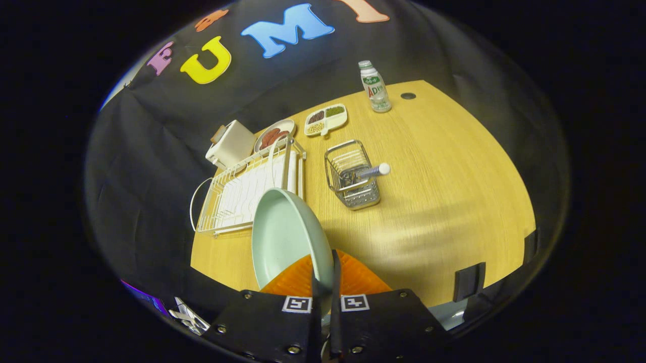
Query: the depth at the white dish rack near 242,193? Answer in cm.
Result: 48.7 cm.
Query: At what distance from the camera does point 327,228 appear? Answer in cm.
Result: 30.7 cm.
Query: Guess how far point 408,248 is from the lens. Answer in cm.
Result: 21.8 cm.
Query: I'd like to know which is nearer the camera: the pale green plate near 285,237 or point 316,257.
Result: Point 316,257.
Query: Is distance camera to point 233,104 smaller than 40 cm? Yes or no?
Result: No.
Query: Please compute the straight-line distance between the white dish rack near 242,193 and the pale green plate near 285,237. Answer in cm.
Result: 36.1 cm.
